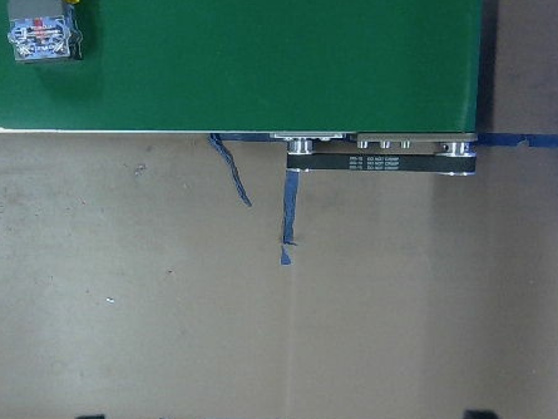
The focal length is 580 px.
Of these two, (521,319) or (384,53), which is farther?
(521,319)

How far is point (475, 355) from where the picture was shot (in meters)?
0.49

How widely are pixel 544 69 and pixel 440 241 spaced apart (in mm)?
151

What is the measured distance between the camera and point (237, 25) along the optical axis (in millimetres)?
370

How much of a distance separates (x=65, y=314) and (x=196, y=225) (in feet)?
0.42

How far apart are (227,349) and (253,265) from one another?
0.239 feet

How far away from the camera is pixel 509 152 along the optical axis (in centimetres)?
46.5

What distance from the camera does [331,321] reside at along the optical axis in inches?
18.65

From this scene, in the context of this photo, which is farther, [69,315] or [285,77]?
[69,315]

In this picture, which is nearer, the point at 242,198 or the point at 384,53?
the point at 384,53

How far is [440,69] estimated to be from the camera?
1.257 feet

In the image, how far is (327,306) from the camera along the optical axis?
47.1cm

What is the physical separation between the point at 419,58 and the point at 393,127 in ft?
0.15

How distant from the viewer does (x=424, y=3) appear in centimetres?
37.8

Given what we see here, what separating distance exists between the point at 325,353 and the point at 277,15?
0.867ft

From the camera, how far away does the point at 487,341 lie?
19.11 inches

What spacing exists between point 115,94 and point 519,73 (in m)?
0.30

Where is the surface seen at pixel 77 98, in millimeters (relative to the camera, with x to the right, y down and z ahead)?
(-130, -71, 368)

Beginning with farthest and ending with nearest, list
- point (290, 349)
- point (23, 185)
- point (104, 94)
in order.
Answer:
point (290, 349)
point (23, 185)
point (104, 94)

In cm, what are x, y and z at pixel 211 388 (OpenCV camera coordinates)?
(-5.5, 14.7, 47.4)

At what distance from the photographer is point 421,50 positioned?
381 mm

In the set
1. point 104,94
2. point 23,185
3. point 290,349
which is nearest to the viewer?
point 104,94

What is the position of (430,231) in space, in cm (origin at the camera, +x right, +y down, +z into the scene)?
(11.9, 1.7, 46.9)
